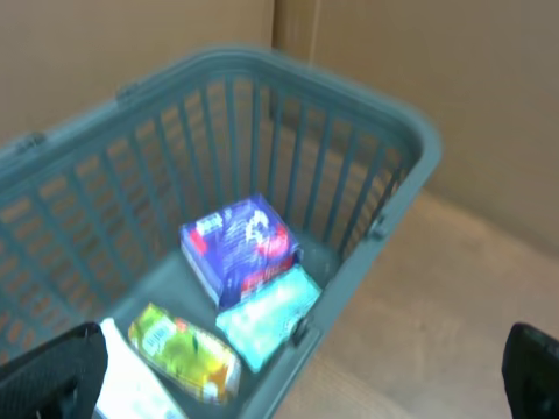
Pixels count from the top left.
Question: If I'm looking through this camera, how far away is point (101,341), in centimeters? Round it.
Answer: Approximately 10cm.

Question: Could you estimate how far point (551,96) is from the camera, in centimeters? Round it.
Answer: Approximately 50cm.

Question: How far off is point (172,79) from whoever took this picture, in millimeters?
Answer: Approximately 417mm.

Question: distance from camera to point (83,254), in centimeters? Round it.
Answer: Approximately 42cm.

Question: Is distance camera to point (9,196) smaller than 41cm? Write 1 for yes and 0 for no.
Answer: 1

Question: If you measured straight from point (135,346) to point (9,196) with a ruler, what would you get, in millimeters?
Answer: Approximately 201mm.

